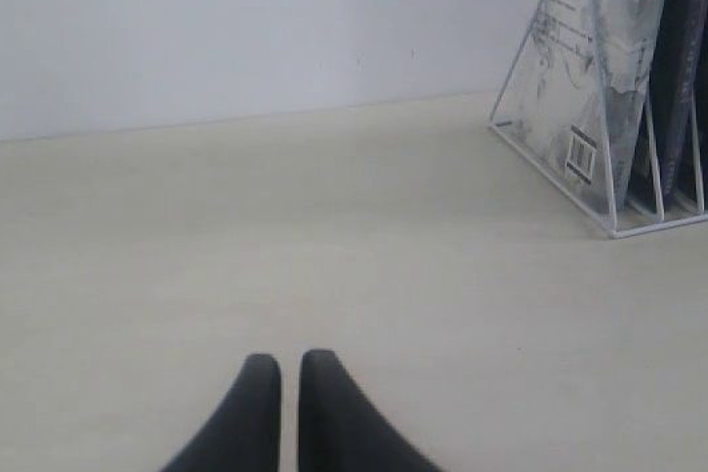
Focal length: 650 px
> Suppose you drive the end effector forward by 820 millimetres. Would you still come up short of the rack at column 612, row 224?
No.
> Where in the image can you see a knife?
Not in the image.
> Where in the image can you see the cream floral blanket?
Not in frame.
